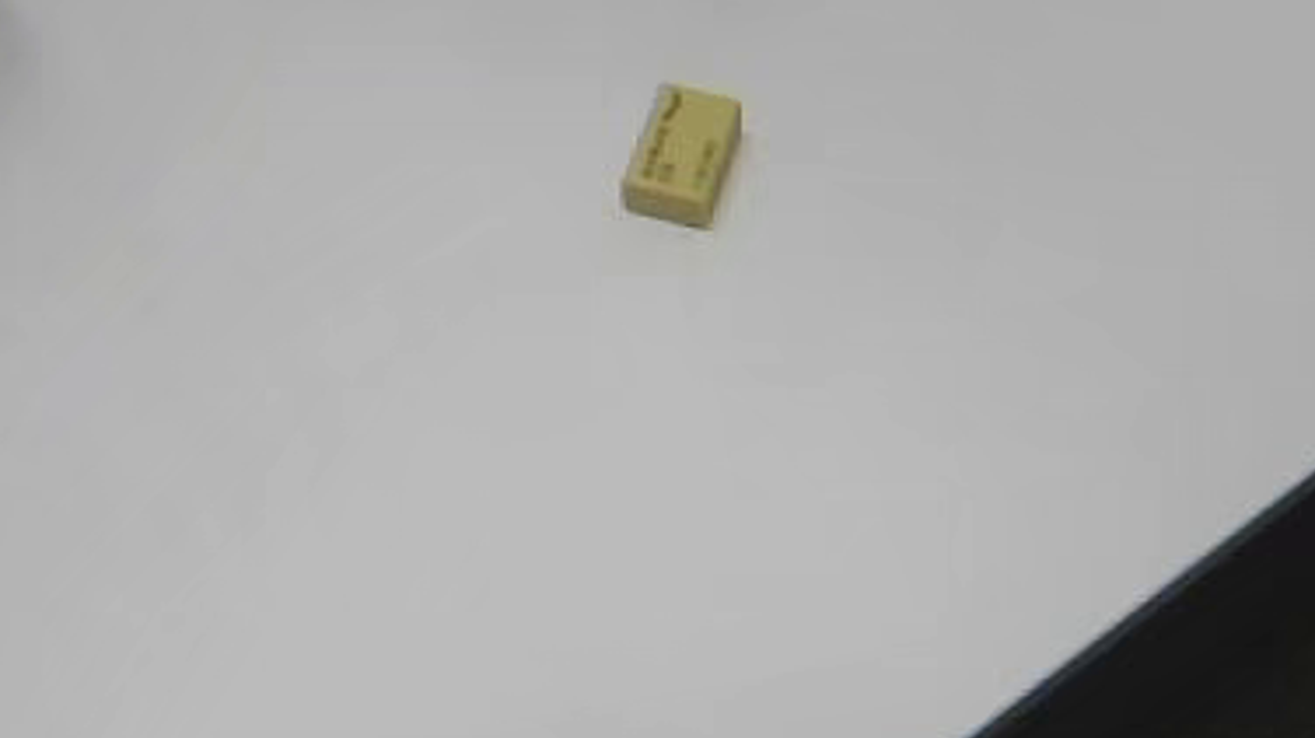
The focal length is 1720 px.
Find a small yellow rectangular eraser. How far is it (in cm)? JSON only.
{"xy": [694, 127], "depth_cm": 40.6}
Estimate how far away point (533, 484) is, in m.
0.371
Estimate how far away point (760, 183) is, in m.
0.412
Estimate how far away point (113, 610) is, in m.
0.354
